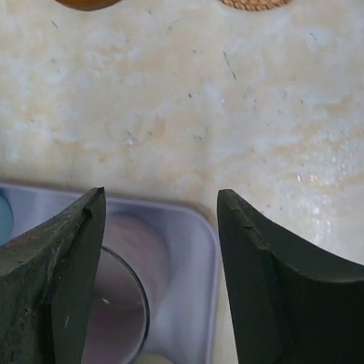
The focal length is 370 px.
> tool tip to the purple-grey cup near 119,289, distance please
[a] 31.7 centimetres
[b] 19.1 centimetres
b
